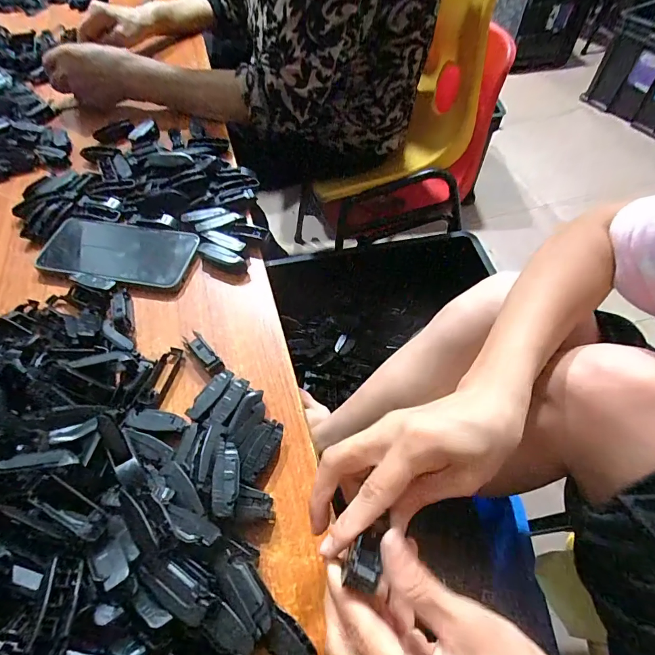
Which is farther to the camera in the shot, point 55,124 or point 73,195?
point 55,124

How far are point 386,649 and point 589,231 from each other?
31.8 centimetres

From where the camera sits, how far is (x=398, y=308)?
2.781 feet

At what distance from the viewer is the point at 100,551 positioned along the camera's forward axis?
0.227m

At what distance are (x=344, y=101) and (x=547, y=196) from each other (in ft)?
4.462

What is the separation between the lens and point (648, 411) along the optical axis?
0.829 feet

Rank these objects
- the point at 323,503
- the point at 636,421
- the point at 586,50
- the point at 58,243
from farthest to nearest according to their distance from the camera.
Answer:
the point at 586,50
the point at 58,243
the point at 636,421
the point at 323,503

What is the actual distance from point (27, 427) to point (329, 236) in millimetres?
1063

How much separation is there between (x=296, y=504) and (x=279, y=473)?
0.082 feet

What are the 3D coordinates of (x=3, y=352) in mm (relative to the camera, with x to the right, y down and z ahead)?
(-275, 21, 328)

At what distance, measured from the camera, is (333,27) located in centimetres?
51.3

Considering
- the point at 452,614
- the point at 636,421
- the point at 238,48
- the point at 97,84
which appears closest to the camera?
the point at 452,614

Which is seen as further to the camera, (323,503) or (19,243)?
(19,243)

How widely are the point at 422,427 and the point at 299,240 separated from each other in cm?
108.7

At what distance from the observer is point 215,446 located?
28.4 centimetres

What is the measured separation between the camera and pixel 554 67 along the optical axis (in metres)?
1.958

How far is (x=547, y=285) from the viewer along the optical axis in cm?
29.4

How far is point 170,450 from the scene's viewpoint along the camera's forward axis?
28.7 centimetres

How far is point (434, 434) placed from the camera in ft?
0.696

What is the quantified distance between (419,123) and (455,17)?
26.4 cm

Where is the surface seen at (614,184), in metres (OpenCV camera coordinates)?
(1.206, -0.601, 1.625)

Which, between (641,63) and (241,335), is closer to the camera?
(241,335)

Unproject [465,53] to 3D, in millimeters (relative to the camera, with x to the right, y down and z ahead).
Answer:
(228, -451, 638)
